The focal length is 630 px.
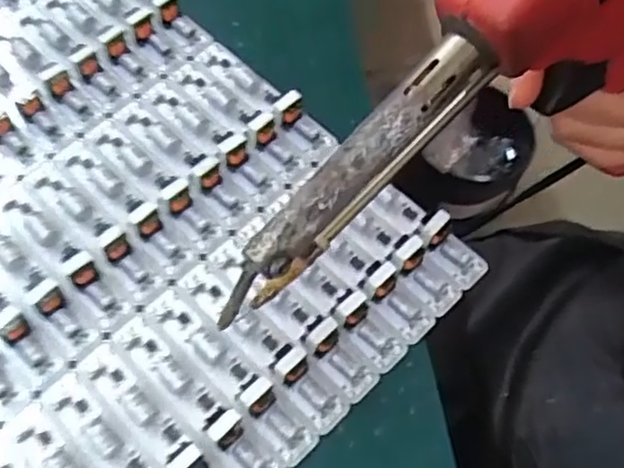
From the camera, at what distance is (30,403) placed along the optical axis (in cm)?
20.4

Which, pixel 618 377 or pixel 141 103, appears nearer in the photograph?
pixel 141 103

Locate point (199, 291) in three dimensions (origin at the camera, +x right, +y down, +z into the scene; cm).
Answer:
(-4.2, 2.1, 22.8)

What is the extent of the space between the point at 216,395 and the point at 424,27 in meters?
1.414

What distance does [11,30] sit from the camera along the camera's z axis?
27.7 centimetres

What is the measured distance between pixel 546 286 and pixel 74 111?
276 millimetres

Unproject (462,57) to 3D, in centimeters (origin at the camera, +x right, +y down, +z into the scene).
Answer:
(4.0, -4.8, 18.1)

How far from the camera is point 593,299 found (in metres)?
0.358

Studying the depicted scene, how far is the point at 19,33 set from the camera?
0.912 ft

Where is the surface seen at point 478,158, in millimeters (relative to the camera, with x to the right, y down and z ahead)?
(255, -118, 1048)

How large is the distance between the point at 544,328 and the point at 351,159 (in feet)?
0.763

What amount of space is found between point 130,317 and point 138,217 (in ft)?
0.119

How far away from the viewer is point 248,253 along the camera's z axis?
0.180 meters

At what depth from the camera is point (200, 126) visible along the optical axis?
25.7 cm

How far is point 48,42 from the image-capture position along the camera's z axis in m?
0.272

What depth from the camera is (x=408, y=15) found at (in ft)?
4.759

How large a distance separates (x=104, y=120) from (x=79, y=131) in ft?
0.037

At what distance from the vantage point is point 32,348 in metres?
0.206

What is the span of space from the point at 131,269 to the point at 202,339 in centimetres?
3.8
